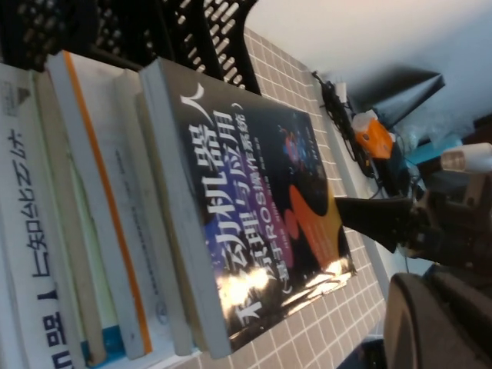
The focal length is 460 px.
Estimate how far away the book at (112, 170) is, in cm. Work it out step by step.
Actual size ≈ 18.6 cm
Opposite edges: (82, 57), (162, 352)
Apparent size = √((162 − 82)² + (352 − 57)²) = 306 px
Depth = focal length × actual size / apparent size = 460 × 18.6 / 306 = 28.0 cm
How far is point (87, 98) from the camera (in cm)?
28.2
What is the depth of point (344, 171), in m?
1.059
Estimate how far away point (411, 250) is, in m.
0.432
